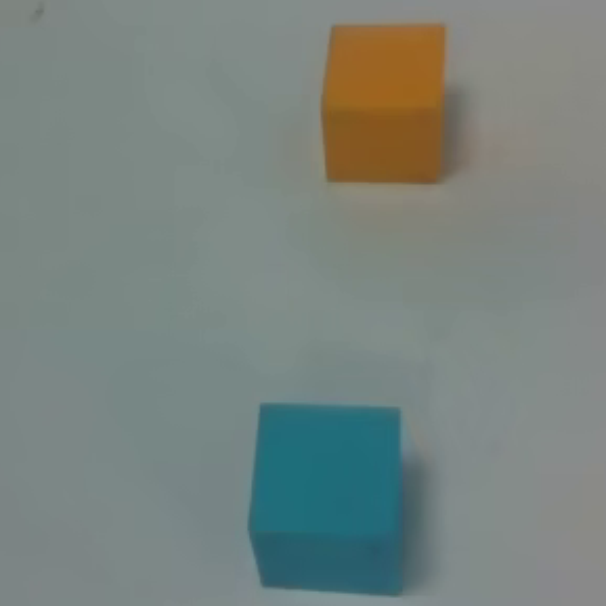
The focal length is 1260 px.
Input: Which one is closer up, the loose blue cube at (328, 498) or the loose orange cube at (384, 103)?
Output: the loose blue cube
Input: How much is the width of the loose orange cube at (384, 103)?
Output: roughly 0.041 m
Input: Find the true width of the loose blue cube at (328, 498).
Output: Roughly 0.042 m.
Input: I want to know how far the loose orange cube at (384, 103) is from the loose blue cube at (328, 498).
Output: 0.150 m
